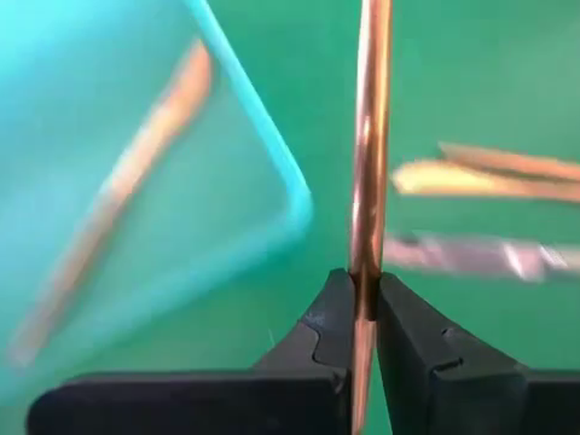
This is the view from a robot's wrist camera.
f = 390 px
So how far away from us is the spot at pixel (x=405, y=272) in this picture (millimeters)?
The z-distance from the camera to the spot at pixel (x=405, y=272) is 240 mm.
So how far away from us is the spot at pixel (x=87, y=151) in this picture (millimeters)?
The z-distance from the camera to the spot at pixel (x=87, y=151) is 250 mm.
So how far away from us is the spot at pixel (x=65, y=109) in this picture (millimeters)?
The z-distance from the camera to the spot at pixel (x=65, y=109) is 250 mm.
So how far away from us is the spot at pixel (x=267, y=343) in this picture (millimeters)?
The z-distance from the camera to the spot at pixel (x=267, y=343) is 246 mm.
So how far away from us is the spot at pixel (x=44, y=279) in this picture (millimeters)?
The z-distance from the camera to the spot at pixel (x=44, y=279) is 252 mm.
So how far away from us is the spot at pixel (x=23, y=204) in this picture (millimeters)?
The z-distance from the camera to the spot at pixel (x=23, y=204) is 252 mm.
